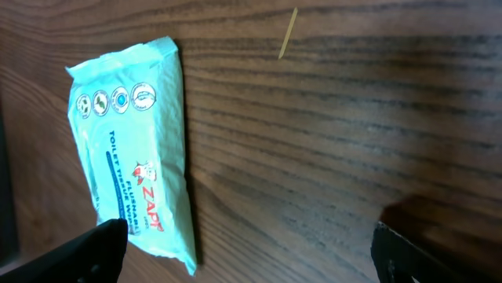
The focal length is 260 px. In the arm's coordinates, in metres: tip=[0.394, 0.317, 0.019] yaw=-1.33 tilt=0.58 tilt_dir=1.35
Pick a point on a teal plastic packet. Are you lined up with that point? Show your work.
Teal plastic packet: pixel (126, 93)
Going straight down, the gripper lands at: (279, 206)
Offset right in the image ≈ -0.081 m
Offset up in the image ≈ 0.051 m
Image right, in the arm's axes = (cos(yaw), sin(yaw)) = (cos(-1.33), sin(-1.33)) = (0.238, -0.971)
Image up, in the arm's axes = (-sin(yaw), cos(yaw)) = (0.971, 0.238)
Move = offset right · image right + offset up · image up = -0.081 · (0.238, -0.971) + 0.051 · (0.971, 0.238) = (0.030, 0.091) m
Goal = tip + move = (0.394, 0.317) + (0.030, 0.091) = (0.424, 0.408) m
Distance to move = √(0.030² + 0.091²) = 0.096 m
Lined up (within 0.02 m)? 0.096 ≥ 0.02, so no
